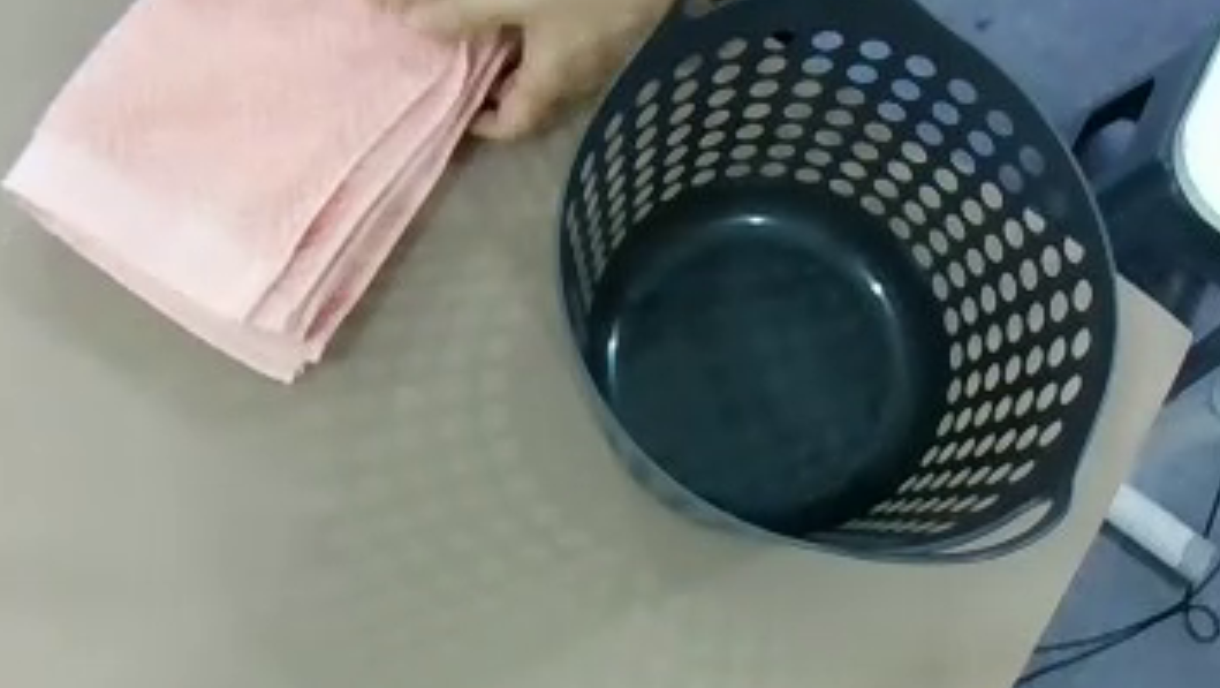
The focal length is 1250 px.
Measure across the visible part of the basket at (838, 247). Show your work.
Real span ≈ 26.1 cm
Edge pixels: (616, 84), (1066, 505)
Span in pixels = √((1066 − 616)² + (505 − 84)²) = 616 px
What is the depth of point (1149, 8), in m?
1.845
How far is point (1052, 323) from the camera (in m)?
0.572
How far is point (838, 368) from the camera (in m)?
0.707
